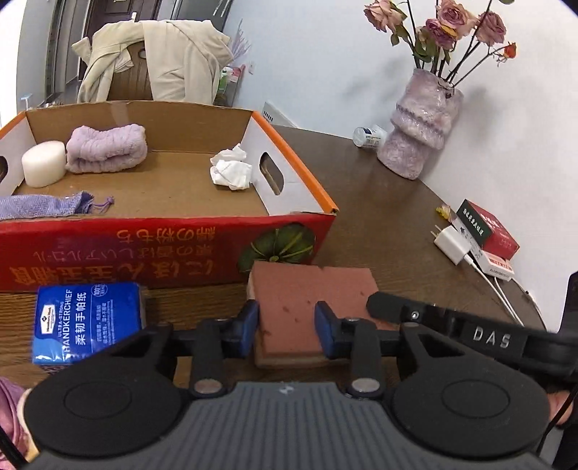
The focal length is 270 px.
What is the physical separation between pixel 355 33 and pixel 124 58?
791 millimetres

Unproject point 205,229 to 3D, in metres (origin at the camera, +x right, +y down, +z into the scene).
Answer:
(-0.048, -0.007, 0.152)

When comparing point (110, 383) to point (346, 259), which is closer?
point (110, 383)

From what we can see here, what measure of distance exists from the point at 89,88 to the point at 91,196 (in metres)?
0.794

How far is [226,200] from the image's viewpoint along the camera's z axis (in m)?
0.278

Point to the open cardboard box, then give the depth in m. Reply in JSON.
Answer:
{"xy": [296, 181], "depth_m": 0.231}

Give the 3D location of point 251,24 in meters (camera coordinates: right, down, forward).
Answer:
(-0.260, -1.537, 1.450)

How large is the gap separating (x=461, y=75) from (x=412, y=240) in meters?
0.458

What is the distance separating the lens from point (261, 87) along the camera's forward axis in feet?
4.422

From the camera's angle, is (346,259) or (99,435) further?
(346,259)

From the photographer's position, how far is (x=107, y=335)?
0.116 m

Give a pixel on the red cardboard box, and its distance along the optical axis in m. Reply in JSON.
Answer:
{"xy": [152, 246], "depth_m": 0.145}

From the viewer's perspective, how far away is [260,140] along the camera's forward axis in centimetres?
29.4

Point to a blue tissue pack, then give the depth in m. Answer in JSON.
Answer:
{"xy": [87, 322], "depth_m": 0.116}

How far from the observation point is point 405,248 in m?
0.328

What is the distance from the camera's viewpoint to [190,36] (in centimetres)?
67.5

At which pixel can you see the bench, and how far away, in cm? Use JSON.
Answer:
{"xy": [379, 203], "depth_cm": 40.5}

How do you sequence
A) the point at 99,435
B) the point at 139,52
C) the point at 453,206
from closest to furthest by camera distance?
the point at 99,435 → the point at 453,206 → the point at 139,52

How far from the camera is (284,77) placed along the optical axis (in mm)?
1135

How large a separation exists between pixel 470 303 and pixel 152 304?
0.355m

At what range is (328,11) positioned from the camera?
0.793m

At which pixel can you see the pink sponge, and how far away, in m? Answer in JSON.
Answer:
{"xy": [311, 293], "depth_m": 0.172}
